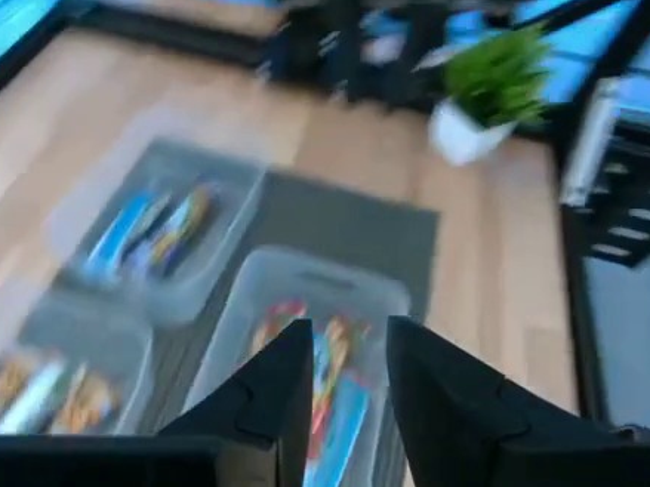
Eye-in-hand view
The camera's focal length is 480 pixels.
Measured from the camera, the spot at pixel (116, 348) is 0.412 meters away.
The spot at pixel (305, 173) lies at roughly 0.581 meters from the camera.
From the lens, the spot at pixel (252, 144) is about 0.596 meters away.
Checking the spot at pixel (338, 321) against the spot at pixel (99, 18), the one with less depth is the spot at pixel (338, 321).
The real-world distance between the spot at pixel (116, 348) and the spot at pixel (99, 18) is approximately 0.519 meters.
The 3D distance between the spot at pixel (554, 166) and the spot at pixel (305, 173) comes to 0.341 meters.
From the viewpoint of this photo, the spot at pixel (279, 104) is 0.649 meters away.
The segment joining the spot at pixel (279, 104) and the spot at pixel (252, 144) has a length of 0.088 meters.
